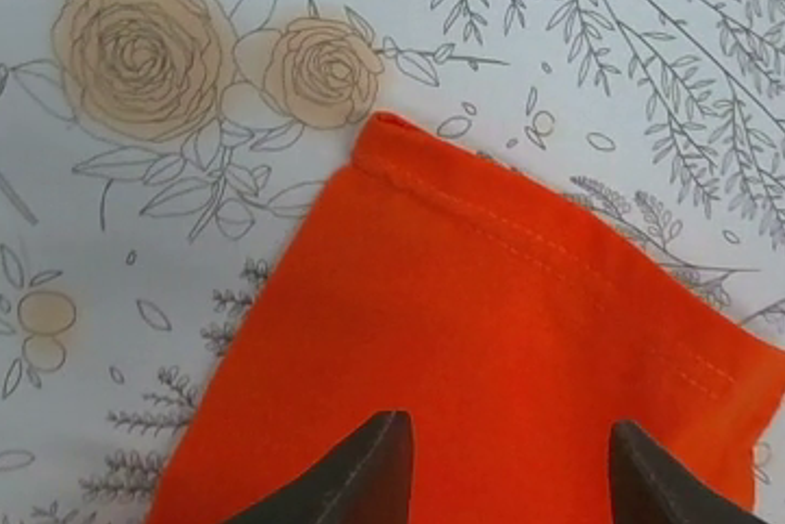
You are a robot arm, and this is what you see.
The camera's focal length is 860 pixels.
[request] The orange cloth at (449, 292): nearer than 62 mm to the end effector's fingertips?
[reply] no
